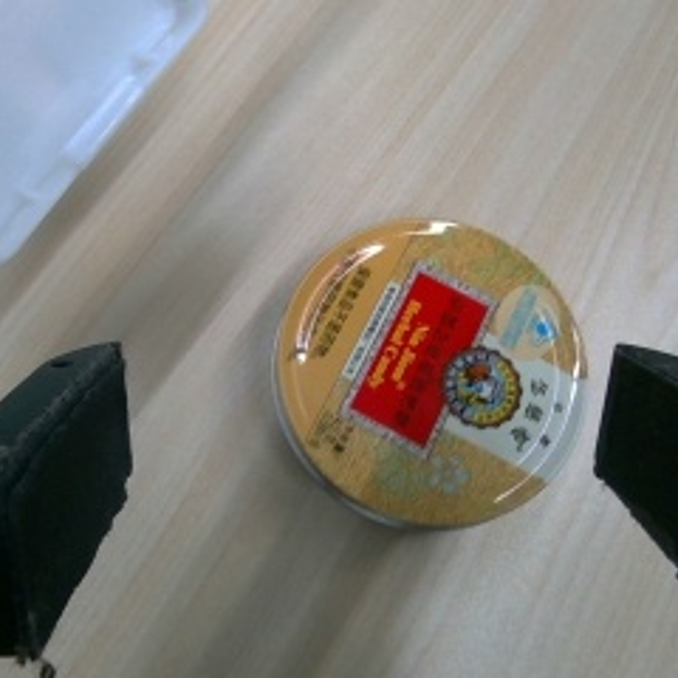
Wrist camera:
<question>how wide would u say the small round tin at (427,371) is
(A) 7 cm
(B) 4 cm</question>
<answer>(A) 7 cm</answer>
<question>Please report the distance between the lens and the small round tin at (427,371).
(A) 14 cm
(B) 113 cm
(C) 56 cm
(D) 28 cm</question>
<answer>(A) 14 cm</answer>
